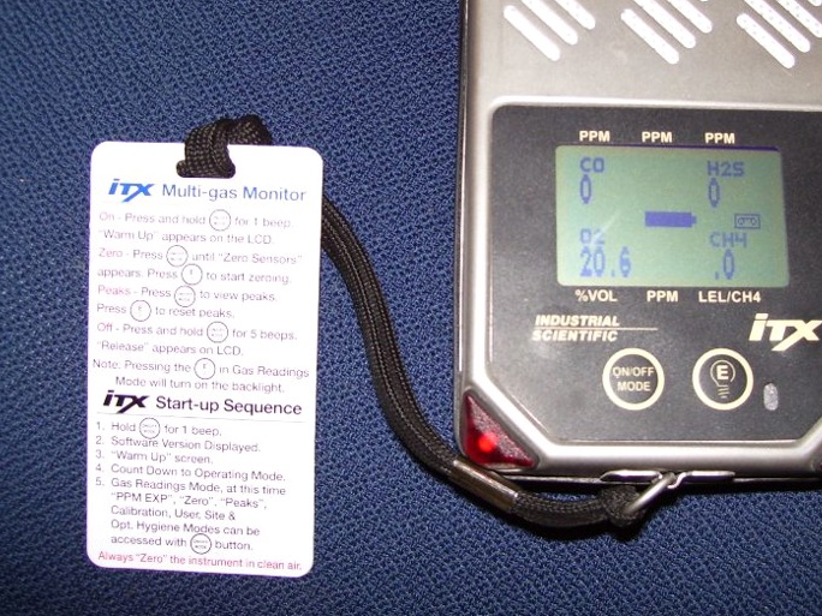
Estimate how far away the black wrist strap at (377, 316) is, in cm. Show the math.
Edge pixels: (184, 141), (582, 529)
Real size ≈ 12.2 cm
Apparent size = √((582 - 184)² + (529 - 141)²) = 556 px
Focal length ≈ 1120 px
Distance = focal length × real size / apparent size = 1120 × 12.2 / 556 = 24.6 cm
